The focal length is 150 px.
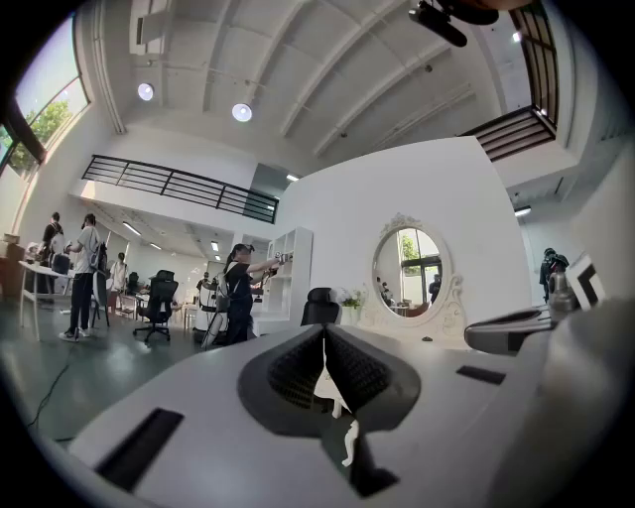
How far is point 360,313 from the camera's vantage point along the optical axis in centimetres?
103.4

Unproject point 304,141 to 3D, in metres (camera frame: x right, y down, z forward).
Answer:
(-0.555, -3.807, 4.395)

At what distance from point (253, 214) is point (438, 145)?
4.033m

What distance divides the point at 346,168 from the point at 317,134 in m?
3.842

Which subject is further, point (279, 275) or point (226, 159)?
point (226, 159)

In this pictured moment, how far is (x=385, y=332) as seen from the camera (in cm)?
84.2

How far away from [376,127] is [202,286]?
605.2cm

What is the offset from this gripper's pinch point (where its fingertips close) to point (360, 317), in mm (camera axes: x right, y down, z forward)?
(283, 410, 906)

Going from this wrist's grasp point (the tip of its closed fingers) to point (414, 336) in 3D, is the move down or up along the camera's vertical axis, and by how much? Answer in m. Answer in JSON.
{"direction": "down", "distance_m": 0.424}

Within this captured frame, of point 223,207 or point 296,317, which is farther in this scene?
point 223,207

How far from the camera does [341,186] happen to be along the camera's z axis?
1645 millimetres

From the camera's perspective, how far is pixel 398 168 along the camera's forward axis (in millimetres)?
1035

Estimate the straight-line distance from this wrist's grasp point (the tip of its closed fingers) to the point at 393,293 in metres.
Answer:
0.961

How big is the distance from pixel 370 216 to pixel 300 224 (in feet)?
4.646

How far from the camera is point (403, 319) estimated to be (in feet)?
2.574

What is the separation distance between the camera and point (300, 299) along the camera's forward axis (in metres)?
1.697

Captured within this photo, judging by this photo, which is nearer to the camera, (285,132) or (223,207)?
(223,207)

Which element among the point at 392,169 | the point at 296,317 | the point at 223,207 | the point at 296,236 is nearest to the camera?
the point at 392,169

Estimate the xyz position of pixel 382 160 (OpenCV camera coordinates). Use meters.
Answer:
(0.567, -0.851, 1.186)

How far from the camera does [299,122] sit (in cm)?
372.8

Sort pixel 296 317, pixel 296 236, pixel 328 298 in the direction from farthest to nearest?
pixel 296 236 → pixel 296 317 → pixel 328 298

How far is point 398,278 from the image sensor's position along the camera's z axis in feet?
3.003

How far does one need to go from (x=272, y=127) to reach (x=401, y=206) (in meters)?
5.167

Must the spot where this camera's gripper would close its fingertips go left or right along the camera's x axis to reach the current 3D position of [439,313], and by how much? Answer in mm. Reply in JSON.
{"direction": "right", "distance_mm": 617}

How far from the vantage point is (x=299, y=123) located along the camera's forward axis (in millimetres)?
3763

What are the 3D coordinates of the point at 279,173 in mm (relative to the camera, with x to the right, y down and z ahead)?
(-1376, -2682, 4580)

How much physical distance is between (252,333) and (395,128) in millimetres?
5997
